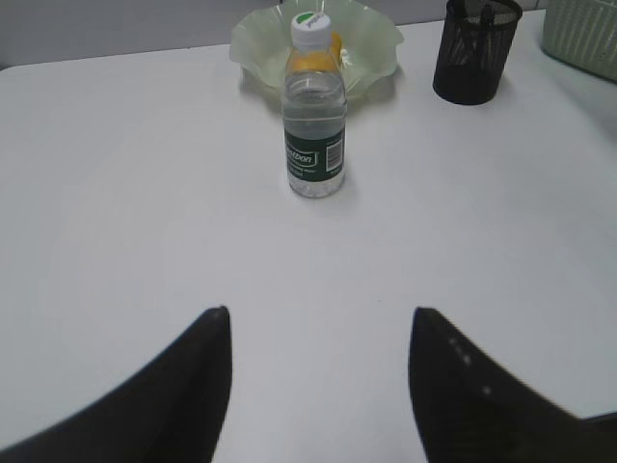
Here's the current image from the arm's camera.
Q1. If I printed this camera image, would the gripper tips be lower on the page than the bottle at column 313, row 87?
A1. Yes.

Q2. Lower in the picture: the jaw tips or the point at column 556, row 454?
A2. The point at column 556, row 454.

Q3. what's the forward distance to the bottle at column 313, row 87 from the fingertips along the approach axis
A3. Roughly 0.305 m.

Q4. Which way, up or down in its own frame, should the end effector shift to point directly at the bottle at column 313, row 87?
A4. Up.

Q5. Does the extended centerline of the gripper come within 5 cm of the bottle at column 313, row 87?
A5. Yes

